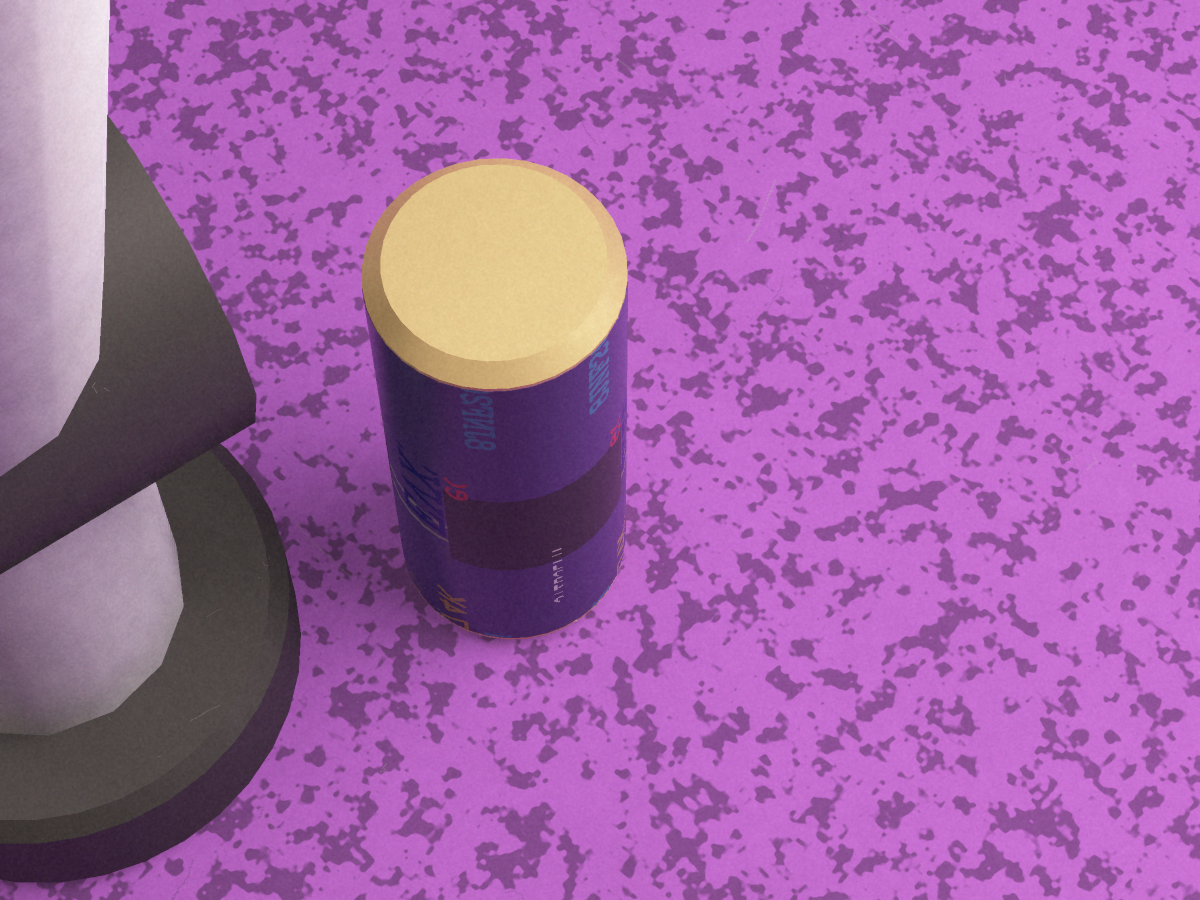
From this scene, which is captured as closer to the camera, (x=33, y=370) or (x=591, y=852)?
(x=33, y=370)

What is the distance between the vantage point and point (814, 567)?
691 mm

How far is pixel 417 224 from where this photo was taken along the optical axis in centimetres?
57.8

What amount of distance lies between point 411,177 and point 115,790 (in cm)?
19.0

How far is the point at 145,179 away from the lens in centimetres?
51.6

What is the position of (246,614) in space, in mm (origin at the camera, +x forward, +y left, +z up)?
(648, 79, -37)

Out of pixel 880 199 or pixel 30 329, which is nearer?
pixel 30 329

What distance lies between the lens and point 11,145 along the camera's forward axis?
342mm

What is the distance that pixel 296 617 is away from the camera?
670mm

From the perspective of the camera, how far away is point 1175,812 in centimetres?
66.3

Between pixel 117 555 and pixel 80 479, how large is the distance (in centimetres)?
6.2

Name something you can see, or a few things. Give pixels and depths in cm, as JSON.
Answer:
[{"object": "can", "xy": [503, 391], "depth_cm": 56.7}]

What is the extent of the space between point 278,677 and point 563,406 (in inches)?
4.44

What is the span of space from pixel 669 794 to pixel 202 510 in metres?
0.12

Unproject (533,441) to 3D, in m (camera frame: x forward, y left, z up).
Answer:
(0.588, 0.013, 0.002)

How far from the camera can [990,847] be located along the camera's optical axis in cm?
66.0

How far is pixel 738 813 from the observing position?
663mm

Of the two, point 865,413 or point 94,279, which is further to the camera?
point 865,413
